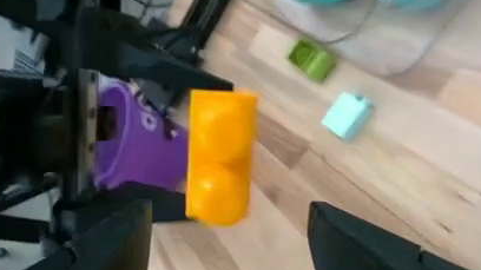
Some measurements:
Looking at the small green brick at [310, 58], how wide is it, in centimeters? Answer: 3.2 cm
